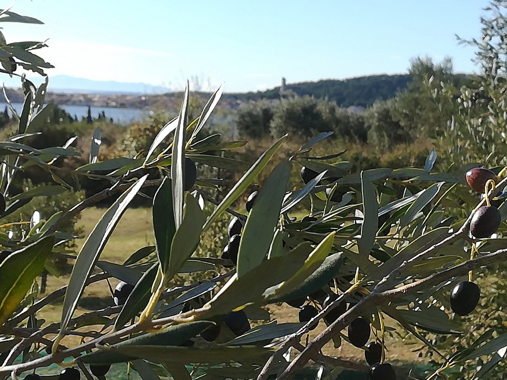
Operator: Can you tell how far the reddish purple olive located at <359, 332> is from the camera? Answer in a sentence.
Robot: Its depth is about 453 millimetres.
Operator: how wide the reddish purple olive located at <359, 332> is? Answer in a sentence.
Robot: I'd estimate 13 millimetres.
Operator: How far does the olive stem located at <382, 336> extend at its longest? Answer in a sentence.
Robot: It's 28 millimetres long.
Operator: I need the actual distance from the reddish purple olive located at <359, 332> to the ripe dark olive located at <464, 298>, not the on-screen one. Answer in a sentence.
Robot: It comes to 62 millimetres.
Operator: Width of the ripe dark olive located at <464, 298> please. Tell me briefly.
Robot: 15 millimetres, roughly.
Operator: Whats the length of the narrow green leaf located at <94, 251>
Tell me briefly.
Robot: Maybe 76 millimetres.
